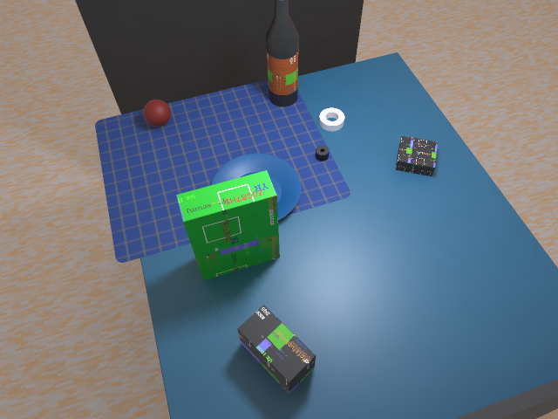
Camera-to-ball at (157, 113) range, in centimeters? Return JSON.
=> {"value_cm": 115.4}
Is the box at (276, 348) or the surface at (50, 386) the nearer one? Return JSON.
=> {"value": "box at (276, 348)"}
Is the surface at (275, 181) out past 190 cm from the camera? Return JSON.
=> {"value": false}
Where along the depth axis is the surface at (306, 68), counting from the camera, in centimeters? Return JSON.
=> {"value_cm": 163.4}
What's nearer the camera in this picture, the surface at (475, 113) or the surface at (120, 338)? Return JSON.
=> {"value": "surface at (120, 338)"}
